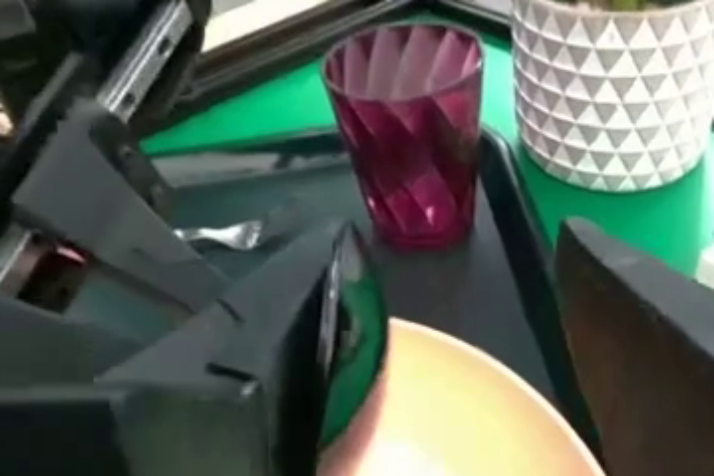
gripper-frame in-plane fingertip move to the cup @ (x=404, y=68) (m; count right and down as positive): (-0.012, 0.040)
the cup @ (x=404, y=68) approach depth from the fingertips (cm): 28.6
